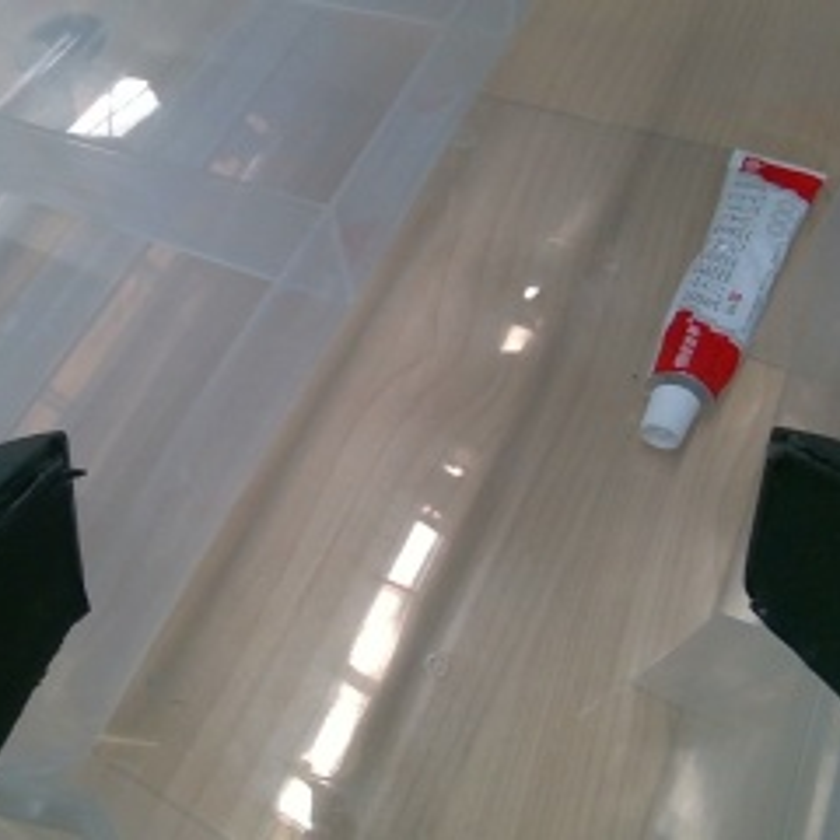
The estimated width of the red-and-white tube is 2.6 centimeters.
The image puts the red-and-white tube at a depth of 28.0 centimeters.
